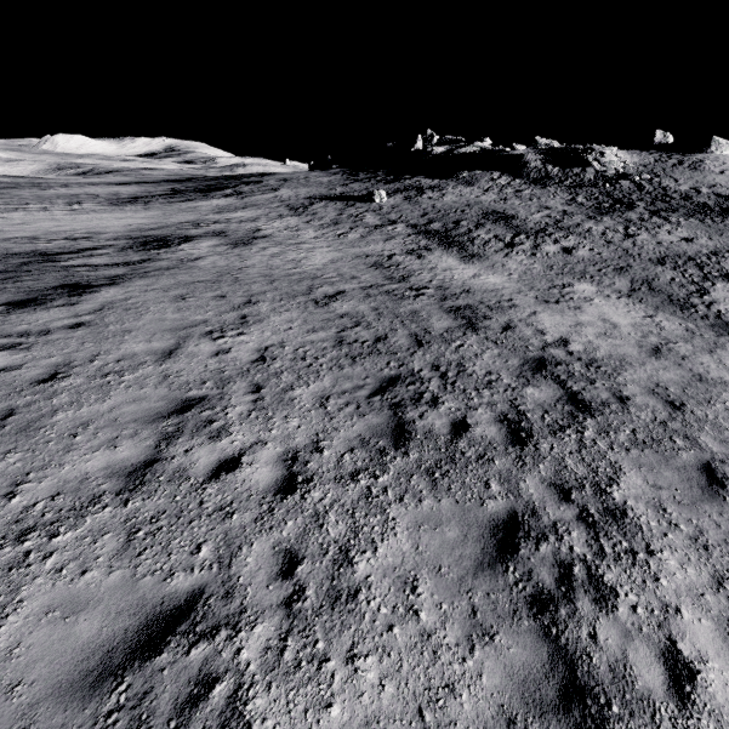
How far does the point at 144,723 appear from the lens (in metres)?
3.17

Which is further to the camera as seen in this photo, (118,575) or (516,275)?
(516,275)

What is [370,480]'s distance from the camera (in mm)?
5930

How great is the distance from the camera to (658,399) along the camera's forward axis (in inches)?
336

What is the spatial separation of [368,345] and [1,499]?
7.40 metres

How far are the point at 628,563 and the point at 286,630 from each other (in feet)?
13.9

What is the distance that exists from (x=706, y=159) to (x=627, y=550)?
5911 centimetres

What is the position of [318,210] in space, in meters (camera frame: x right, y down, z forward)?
(-3.79, -12.70, 32.05)

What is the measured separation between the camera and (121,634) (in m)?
3.75

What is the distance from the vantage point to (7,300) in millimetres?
11352

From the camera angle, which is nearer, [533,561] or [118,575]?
[118,575]

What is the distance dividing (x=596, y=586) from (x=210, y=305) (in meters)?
11.5

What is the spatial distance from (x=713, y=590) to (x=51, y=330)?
1362 centimetres

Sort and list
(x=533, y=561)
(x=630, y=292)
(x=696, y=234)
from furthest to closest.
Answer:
(x=696, y=234) → (x=630, y=292) → (x=533, y=561)

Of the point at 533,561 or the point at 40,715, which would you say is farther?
the point at 533,561

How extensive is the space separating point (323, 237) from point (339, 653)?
905 inches

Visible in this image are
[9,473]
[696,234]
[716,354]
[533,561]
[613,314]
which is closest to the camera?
[533,561]

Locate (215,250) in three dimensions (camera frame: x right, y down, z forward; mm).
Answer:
(-7264, -5557, 18996)

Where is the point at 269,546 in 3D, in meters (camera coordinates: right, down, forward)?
(-1.16, 2.22, 4.76)

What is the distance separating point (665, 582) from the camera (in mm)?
4667

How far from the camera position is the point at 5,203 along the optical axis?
2821 cm

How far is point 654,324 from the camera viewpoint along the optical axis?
1336 centimetres

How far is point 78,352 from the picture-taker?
8.88 meters
